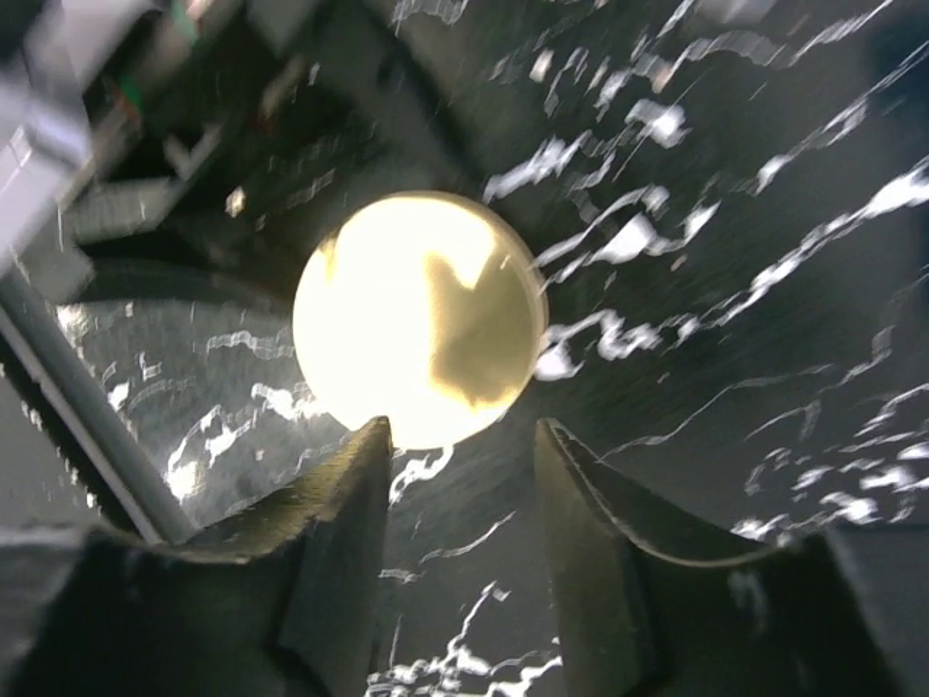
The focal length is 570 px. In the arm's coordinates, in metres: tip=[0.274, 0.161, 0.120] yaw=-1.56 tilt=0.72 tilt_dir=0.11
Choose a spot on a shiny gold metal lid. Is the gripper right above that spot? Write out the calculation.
Shiny gold metal lid: at (421, 311)
Going straight down, the gripper lands at: (475, 394)
Offset right in the image ≈ -0.018 m
Offset up in the image ≈ 0.027 m
Image right, in the arm's axes = (cos(yaw), sin(yaw)) = (cos(-1.56), sin(-1.56)) = (0.011, -1.000)
Image up, in the arm's axes = (-sin(yaw), cos(yaw)) = (1.000, 0.011)
Move = offset right × image right + offset up × image up = -0.018 × (0.011, -1.000) + 0.027 × (1.000, 0.011) = (0.027, 0.018) m
New position = tip + move = (0.274, 0.161) + (0.027, 0.018) = (0.301, 0.179) m
Distance to move = √(0.027² + 0.018²) = 0.032 m
Lined up (within 0.02 m)? 0.032 ≥ 0.02, so no
